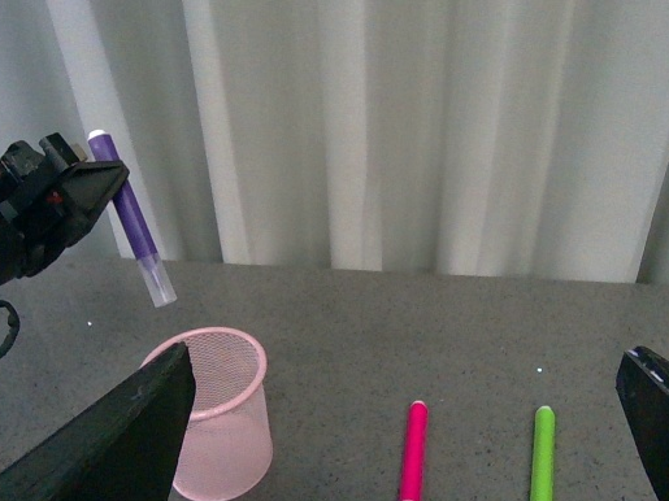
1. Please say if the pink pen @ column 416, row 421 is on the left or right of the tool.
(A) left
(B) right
B
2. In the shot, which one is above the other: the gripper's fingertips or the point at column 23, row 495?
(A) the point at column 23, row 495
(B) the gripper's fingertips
B
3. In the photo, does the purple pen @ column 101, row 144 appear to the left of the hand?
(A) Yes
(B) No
A
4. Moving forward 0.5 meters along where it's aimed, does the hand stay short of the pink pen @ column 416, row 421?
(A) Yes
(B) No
B
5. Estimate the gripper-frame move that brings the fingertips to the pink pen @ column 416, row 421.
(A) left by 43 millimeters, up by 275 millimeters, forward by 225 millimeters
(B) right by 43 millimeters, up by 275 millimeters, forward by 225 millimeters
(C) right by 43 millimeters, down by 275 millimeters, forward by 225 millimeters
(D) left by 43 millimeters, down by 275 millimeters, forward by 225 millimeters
C
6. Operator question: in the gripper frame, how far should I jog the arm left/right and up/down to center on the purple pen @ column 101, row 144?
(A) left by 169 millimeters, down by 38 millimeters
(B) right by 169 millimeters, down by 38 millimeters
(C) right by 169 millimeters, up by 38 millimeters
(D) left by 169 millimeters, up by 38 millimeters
A
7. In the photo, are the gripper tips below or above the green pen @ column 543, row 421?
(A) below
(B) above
B
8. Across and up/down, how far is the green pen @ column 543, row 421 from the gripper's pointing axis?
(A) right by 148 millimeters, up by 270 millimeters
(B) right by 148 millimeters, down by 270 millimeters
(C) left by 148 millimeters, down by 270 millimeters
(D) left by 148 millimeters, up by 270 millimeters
B
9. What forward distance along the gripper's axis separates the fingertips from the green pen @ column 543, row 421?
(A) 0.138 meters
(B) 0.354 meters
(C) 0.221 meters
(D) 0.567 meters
C
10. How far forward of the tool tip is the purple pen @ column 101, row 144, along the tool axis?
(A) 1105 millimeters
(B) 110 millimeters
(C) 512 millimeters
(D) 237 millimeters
D
